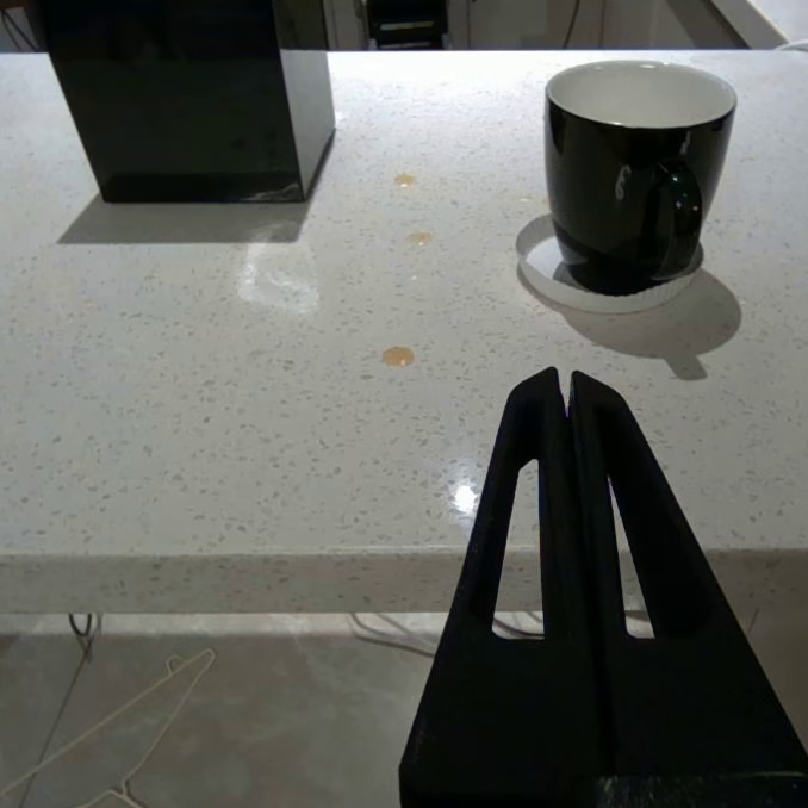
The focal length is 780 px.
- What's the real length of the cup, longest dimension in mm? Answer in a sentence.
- I'd put the cup at 120 millimetres.
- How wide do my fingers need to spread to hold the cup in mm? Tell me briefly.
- Maybe 84 millimetres.
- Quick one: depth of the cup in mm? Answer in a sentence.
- The camera is 346 millimetres from the cup.
